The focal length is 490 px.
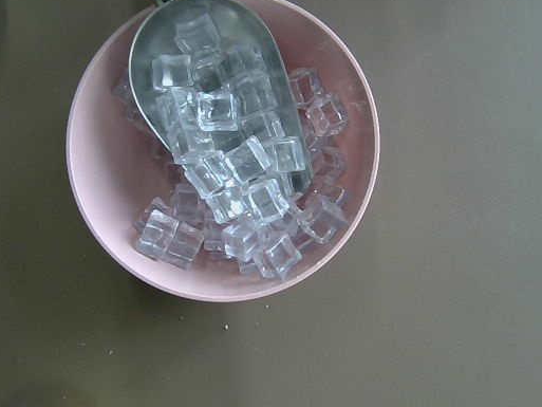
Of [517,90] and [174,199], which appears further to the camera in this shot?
[517,90]

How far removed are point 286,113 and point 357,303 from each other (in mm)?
169

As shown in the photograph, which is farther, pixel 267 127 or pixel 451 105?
pixel 451 105

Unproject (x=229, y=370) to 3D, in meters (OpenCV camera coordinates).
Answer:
(-0.034, 0.136, 0.394)

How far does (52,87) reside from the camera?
0.418 meters

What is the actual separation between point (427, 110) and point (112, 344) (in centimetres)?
32.1

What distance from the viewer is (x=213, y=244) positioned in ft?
1.134

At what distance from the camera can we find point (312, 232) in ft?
1.067

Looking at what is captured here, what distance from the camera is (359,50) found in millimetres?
404

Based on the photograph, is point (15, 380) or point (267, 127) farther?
point (15, 380)

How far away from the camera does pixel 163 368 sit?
398mm

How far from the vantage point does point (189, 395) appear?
15.56 inches

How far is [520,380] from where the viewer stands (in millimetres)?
380

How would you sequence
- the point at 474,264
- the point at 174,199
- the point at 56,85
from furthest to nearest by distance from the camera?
the point at 56,85 > the point at 474,264 > the point at 174,199

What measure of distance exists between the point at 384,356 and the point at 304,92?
0.710 feet

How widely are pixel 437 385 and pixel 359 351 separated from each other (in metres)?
0.067

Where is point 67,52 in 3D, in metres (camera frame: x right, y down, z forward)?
(-0.172, -0.127, 0.419)

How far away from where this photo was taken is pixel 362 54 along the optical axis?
0.404 metres

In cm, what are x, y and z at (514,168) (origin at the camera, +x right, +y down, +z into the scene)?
(19.6, -2.8, 39.1)

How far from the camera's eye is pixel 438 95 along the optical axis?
0.398 meters

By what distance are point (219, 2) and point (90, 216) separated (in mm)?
157

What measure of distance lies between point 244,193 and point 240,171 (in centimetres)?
1.4

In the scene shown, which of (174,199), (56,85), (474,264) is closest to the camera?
(174,199)
